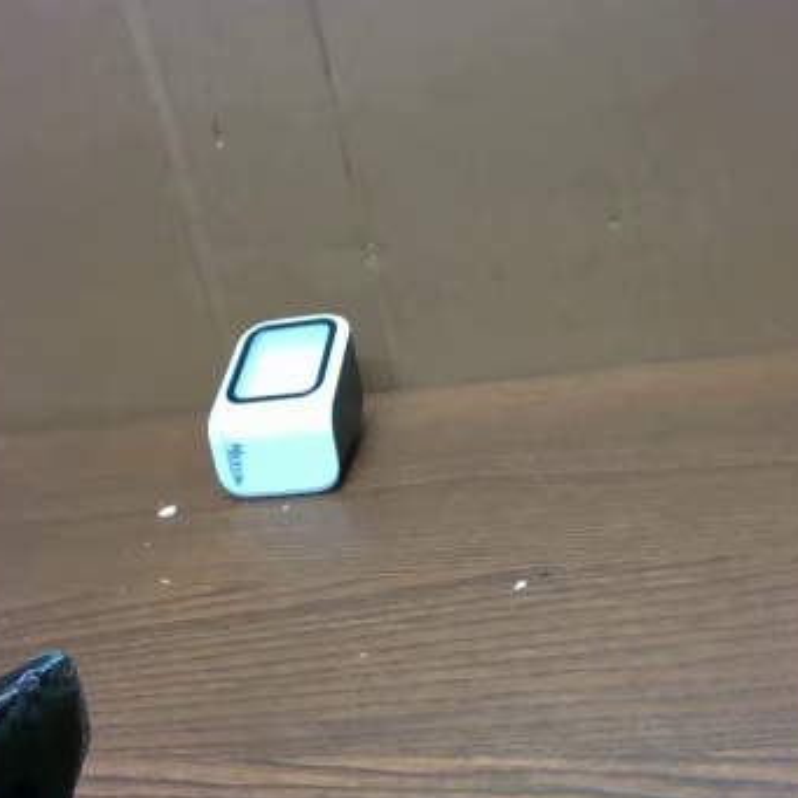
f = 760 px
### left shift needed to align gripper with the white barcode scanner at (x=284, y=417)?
yes

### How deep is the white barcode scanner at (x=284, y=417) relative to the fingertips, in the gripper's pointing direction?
0.386 m ahead.

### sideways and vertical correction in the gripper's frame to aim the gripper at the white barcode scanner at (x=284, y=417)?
It's 0.111 m to the left and 0.138 m down in the gripper's frame.

